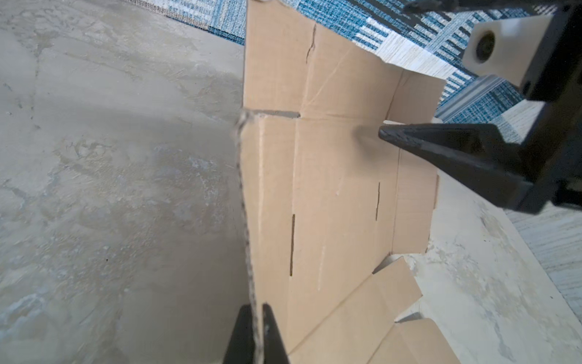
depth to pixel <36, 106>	17.3 cm.
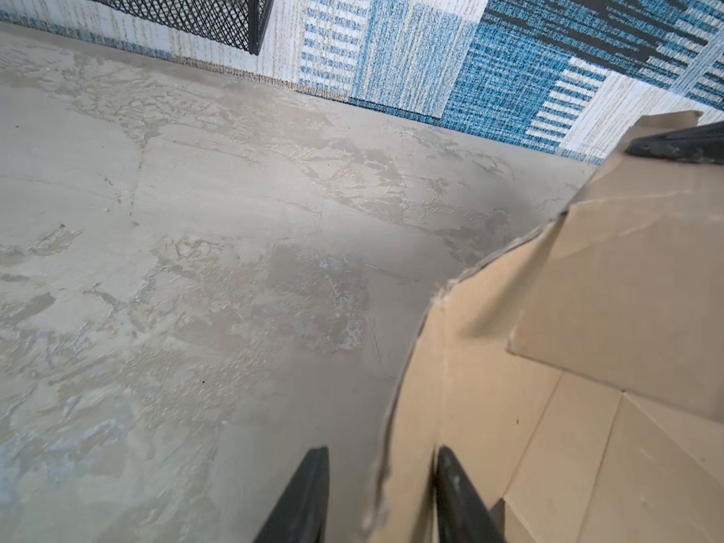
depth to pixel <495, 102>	46.2 cm.
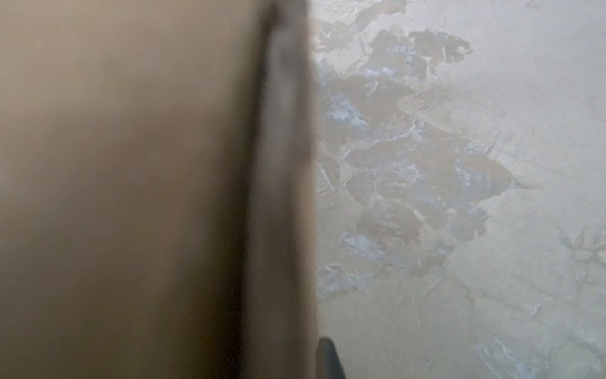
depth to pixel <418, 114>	19.6 cm.
